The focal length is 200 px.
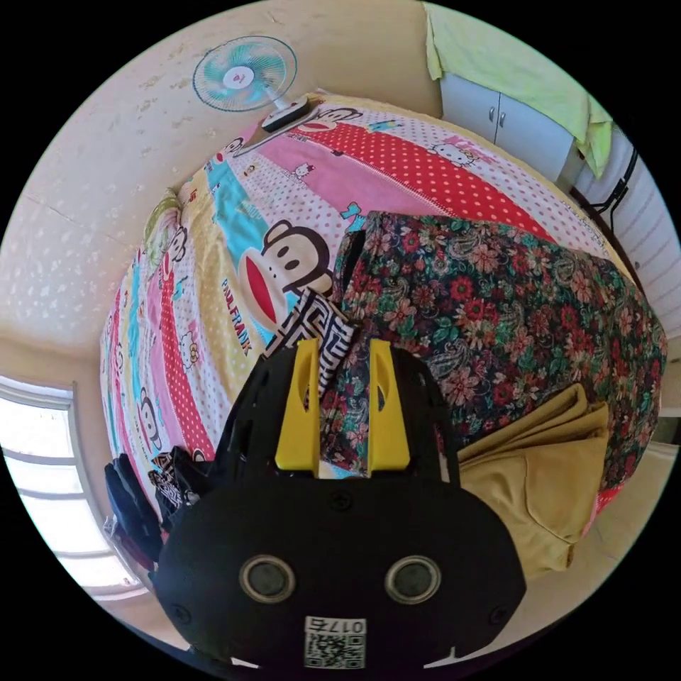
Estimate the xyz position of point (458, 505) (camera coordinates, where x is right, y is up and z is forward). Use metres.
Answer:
(0.034, -0.045, 0.040)

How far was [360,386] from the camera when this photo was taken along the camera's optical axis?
0.19 metres

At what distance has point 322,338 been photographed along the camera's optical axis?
0.21m

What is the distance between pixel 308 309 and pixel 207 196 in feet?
1.98

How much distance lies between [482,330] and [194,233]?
649mm

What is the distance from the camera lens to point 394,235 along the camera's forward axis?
188mm

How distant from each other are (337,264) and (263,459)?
8.24 inches

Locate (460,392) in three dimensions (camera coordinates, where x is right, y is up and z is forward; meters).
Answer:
(0.103, -0.038, 0.151)

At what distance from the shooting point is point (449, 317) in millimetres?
164

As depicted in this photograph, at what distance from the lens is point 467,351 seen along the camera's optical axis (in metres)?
0.15

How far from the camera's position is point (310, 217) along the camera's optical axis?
26.5cm

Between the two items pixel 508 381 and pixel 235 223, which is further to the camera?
pixel 235 223

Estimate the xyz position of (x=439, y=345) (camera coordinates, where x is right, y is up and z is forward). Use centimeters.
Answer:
(8.8, 0.2, 16.5)

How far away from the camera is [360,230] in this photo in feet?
0.71

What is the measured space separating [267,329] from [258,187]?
34.6cm

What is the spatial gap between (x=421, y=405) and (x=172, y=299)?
1.813ft

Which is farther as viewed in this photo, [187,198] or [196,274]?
[187,198]

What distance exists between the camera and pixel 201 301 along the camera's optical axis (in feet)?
1.05

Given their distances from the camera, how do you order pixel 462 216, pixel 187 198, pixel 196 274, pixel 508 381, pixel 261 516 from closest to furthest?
1. pixel 261 516
2. pixel 508 381
3. pixel 462 216
4. pixel 196 274
5. pixel 187 198

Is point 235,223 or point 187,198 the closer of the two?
point 235,223

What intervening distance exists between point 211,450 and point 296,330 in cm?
26.5

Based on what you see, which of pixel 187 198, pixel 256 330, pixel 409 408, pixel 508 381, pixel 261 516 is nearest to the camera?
pixel 261 516

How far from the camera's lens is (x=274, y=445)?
64 millimetres
